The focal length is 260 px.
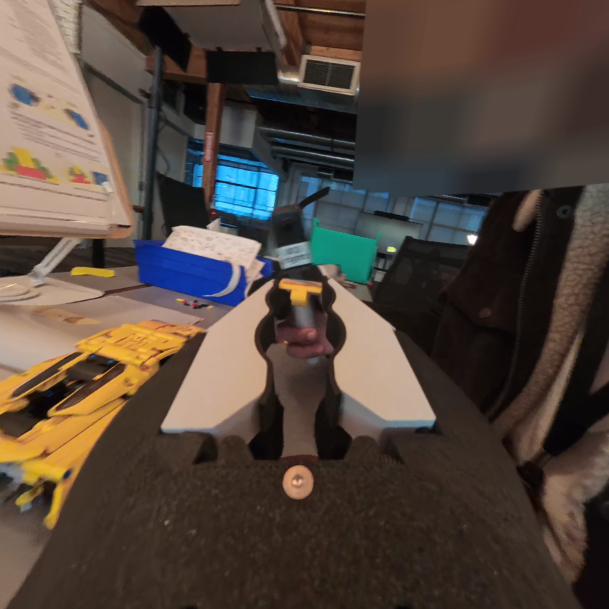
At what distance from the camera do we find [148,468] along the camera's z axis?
0.06 m

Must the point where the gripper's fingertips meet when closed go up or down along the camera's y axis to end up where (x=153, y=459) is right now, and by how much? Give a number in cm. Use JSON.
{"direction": "down", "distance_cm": 4.9}

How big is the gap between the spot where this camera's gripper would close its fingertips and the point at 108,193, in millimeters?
520

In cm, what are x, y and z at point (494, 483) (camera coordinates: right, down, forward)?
(4.0, 3.7, 5.3)

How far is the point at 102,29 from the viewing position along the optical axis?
335.4cm

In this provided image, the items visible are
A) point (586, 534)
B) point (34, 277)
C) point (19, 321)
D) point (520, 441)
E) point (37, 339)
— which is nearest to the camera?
point (586, 534)

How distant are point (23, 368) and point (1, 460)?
15.8 cm

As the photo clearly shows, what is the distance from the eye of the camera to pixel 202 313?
1.704 feet

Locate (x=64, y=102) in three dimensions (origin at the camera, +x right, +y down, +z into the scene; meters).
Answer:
(-0.397, -0.335, 0.423)

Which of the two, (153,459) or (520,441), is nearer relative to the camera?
(153,459)

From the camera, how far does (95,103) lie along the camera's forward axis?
362.2cm

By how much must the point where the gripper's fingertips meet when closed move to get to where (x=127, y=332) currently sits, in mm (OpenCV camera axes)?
(-173, 42, 97)

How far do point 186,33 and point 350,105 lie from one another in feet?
10.60

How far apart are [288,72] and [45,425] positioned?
417.9 centimetres

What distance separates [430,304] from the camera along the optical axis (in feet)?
3.99

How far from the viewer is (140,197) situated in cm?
460.4

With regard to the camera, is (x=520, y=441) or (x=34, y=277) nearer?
(x=520, y=441)

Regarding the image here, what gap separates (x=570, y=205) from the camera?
0.681 ft

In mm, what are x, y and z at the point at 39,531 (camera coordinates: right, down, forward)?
(-152, 130, 146)

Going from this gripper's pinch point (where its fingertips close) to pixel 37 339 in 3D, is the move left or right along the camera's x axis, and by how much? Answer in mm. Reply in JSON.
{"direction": "left", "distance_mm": 279}

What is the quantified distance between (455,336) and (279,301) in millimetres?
285

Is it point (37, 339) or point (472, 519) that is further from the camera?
point (37, 339)

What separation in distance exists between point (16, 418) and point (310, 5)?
4.53 m

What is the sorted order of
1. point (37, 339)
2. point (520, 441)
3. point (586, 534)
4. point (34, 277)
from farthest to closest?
point (34, 277) > point (37, 339) > point (520, 441) > point (586, 534)

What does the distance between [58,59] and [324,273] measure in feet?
2.02

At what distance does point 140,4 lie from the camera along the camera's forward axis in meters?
0.54

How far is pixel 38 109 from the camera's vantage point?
15.13 inches
